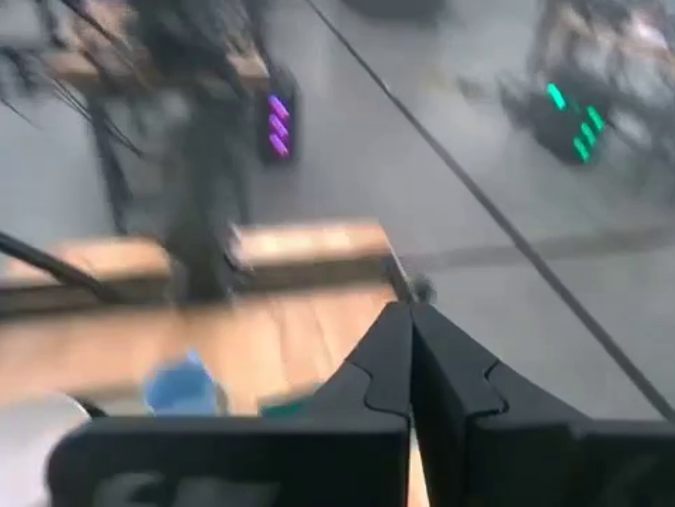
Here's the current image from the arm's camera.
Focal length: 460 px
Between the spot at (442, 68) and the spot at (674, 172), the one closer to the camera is the spot at (674, 172).
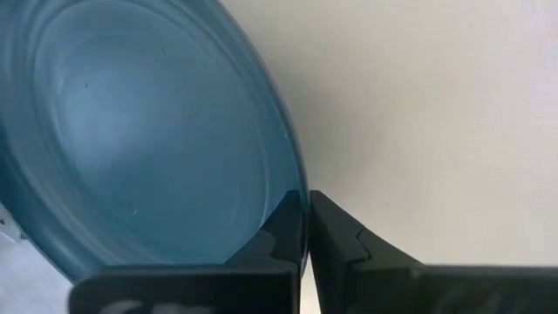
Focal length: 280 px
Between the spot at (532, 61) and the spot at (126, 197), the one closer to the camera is the spot at (532, 61).
